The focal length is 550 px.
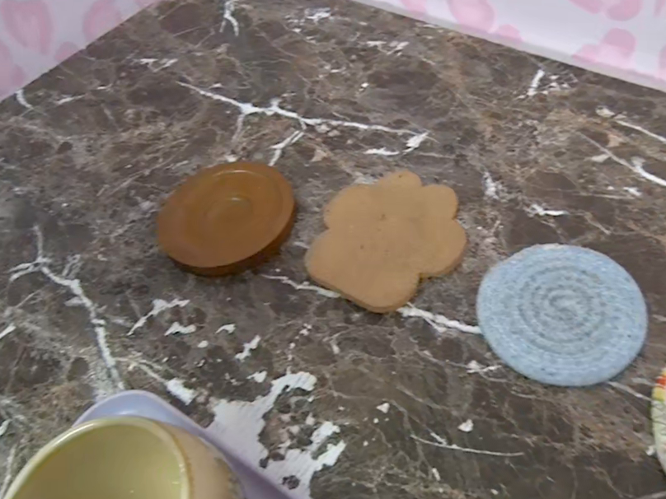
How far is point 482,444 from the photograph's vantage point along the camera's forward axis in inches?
12.27

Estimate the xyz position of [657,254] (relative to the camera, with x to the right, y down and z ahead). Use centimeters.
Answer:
(22.9, 0.4, 36.6)

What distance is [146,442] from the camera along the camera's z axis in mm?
269

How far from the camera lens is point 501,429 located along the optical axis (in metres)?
0.315

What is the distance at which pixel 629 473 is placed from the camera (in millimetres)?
284

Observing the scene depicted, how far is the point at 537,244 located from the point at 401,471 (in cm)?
17.9

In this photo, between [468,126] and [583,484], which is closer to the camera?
[583,484]

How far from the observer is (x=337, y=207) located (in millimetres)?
448

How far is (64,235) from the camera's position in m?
0.498

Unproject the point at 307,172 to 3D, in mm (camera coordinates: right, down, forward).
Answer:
(-19, -60, 491)

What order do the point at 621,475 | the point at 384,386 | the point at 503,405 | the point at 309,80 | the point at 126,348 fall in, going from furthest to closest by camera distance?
1. the point at 309,80
2. the point at 126,348
3. the point at 384,386
4. the point at 503,405
5. the point at 621,475

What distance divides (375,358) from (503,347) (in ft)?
0.273

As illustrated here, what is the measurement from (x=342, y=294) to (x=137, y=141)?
28.0 centimetres

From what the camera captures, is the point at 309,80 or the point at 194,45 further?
the point at 194,45

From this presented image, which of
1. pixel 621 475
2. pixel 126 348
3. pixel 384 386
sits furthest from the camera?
pixel 126 348

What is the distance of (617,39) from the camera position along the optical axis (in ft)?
1.673

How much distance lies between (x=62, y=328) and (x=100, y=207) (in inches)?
4.61

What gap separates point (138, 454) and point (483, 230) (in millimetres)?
268

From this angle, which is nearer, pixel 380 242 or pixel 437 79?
pixel 380 242

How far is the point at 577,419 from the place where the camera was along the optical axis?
1.011 ft

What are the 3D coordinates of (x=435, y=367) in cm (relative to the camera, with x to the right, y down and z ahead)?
(6.8, 7.2, 35.0)

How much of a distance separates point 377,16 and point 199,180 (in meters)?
0.281

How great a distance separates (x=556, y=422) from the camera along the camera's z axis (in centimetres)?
31.0
